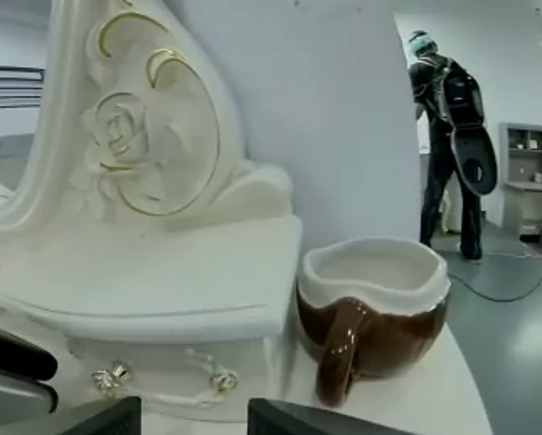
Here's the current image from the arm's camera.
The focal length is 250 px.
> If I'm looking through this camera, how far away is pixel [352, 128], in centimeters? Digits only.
21.4
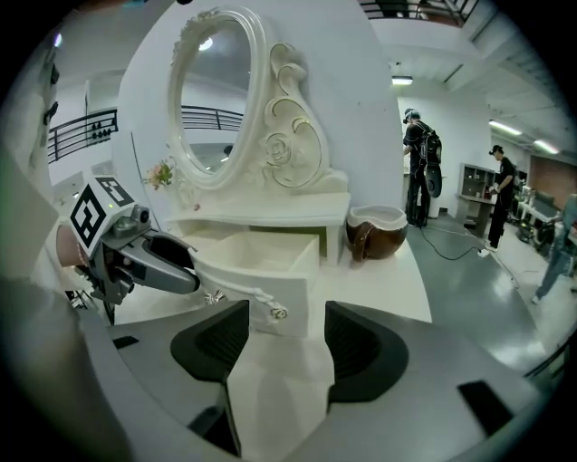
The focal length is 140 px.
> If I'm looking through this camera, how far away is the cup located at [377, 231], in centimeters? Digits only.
16.8
